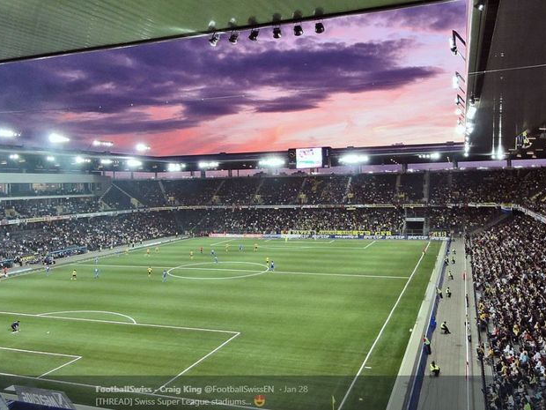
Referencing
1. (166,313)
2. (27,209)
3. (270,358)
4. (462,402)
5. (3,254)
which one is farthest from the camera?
(27,209)

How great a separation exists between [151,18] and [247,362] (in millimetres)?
16065

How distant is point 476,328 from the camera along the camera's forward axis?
2425cm

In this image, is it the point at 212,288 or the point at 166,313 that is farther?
the point at 212,288

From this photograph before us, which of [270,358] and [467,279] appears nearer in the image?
[270,358]

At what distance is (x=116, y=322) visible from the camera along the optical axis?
91.1ft

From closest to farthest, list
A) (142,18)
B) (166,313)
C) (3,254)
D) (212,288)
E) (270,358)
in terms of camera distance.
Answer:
(142,18) < (270,358) < (166,313) < (212,288) < (3,254)

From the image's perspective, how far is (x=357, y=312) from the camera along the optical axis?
1122 inches

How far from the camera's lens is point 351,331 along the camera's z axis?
2476 cm

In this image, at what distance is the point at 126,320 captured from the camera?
1104 inches

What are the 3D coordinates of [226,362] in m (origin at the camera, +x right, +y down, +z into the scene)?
(-2.07, 7.08, 20.93)

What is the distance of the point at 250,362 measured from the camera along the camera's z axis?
20857mm

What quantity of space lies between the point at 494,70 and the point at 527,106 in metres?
8.53

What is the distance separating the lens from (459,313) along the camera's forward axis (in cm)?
2769

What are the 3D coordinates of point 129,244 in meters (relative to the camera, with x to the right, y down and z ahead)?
(-20.91, 5.80, 68.15)

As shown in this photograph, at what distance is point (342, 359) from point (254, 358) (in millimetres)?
3955

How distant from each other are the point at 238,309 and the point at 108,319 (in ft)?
26.1

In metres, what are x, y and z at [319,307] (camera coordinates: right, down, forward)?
(2.97, 6.57, 29.97)

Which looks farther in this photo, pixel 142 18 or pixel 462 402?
pixel 462 402

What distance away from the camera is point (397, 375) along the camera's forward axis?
18977mm

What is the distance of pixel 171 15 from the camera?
867 cm

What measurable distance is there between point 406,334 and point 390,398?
7.73 m

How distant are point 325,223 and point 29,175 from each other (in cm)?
4700
